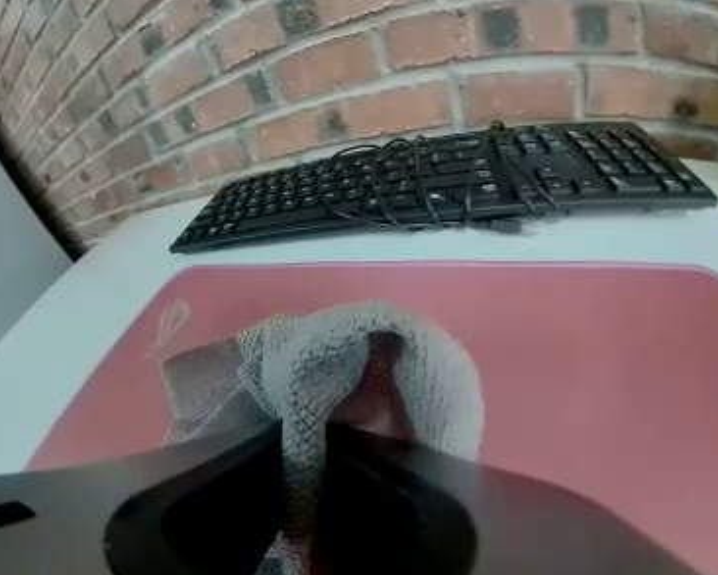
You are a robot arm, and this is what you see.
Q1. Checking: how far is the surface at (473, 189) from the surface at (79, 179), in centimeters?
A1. About 71.5 cm apart.

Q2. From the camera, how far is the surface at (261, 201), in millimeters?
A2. I'd say 253 mm.

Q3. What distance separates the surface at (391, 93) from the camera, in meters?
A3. Roughly 0.259 m from the viewpoint.

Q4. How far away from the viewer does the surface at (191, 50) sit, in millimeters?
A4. 243 mm, roughly.

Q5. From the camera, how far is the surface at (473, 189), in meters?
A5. That's 0.183 m.

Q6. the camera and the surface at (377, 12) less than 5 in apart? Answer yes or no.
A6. No.

